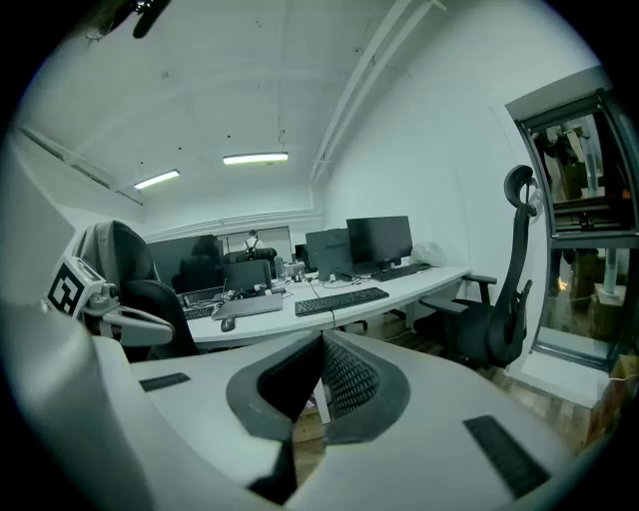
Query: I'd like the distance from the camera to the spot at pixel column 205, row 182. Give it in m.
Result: 2.926 metres
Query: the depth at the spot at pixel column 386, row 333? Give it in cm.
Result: 148.7 centimetres
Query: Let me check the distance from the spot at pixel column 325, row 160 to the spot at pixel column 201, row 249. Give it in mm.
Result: 2986 millimetres
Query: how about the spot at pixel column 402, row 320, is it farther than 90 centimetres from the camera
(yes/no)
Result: Yes
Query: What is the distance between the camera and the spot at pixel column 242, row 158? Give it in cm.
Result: 225.9 centimetres
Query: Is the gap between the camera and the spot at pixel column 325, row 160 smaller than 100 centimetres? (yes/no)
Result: No
